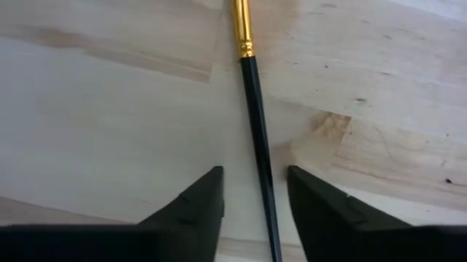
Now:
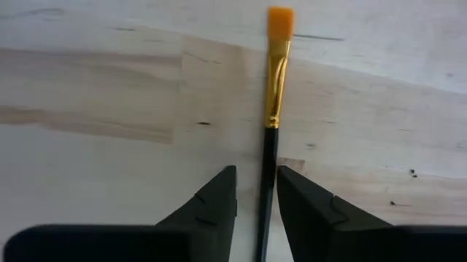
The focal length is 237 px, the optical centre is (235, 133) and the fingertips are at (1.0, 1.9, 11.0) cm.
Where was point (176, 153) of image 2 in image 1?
[212, 94]
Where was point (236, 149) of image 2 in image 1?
[278, 95]
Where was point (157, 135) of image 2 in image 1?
[193, 72]
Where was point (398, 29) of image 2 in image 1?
out of view
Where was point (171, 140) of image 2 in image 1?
[208, 80]
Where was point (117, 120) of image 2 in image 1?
[153, 52]
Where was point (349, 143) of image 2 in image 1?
[405, 101]
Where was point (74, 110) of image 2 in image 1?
[110, 37]
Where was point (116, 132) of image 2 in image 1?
[151, 65]
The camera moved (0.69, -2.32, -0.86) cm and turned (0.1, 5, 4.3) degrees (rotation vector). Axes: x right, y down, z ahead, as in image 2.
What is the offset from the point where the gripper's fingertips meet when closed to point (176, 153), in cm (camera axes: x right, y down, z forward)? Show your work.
In image 1: (212, 94)
Lens distortion: small
Without the rotation = (212, 94) rotated by (-0.1, -5, -4.3) degrees = (188, 97)
Parallax in y = 97 - 153 = -56 px
Pixels from centre = 97 - 133 = -36 px
Depth = (focal length * move down - pixels from centre * move ahead) / parallax = (237 * (-2.32) - (-36) * (-0.86)) / (-56) = (-549.84 - 30.96) / (-56) = -580.8 / (-56) = 10.4 cm
Right of the camera = (x - centre x) * depth / focal length = (176 - 235) * 10.4 / 237 = -2.6 cm
Down from the camera = (y - centre y) * depth / focal length = (153 - 133) * 10.4 / 237 = 0.9 cm
From the fingertips = (right, down, depth) - fingertips = (-2.6, 0.9, 10.4) - (1.0, 1.9, 11.0) = (-3.6, -1.0, -0.6) cm
Would the fingertips close on that exact spot? maybe
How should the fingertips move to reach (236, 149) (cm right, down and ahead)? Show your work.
In image 1: (278, 95)
Lens distortion: small
Without the rotation = (278, 95) rotated by (-0.1, -5, -4.3) degrees = (254, 94)
Parallax in y = 94 - 149 = -55 px
Pixels from centre = 94 - 133 = -39 px
Depth = (focal length * move down - pixels from centre * move ahead) / parallax = (237 * (-2.32) - (-39) * (-0.86)) / (-55) = (-549.84 - 33.54) / (-55) = -583.38 / (-55) = 10.6 cm
Right of the camera = (x - centre x) * depth / focal length = (236 - 235) * 10.6 / 237 = 0.0 cm
Down from the camera = (y - centre y) * depth / focal length = (149 - 133) * 10.6 / 237 = 0.7 cm
From the fingertips = (right, down, depth) - fingertips = (0.0, 0.7, 10.6) - (1.0, 1.9, 11.0) = (-1.0, -1.2, -0.4) cm
Would the fingertips close on that exact spot? maybe
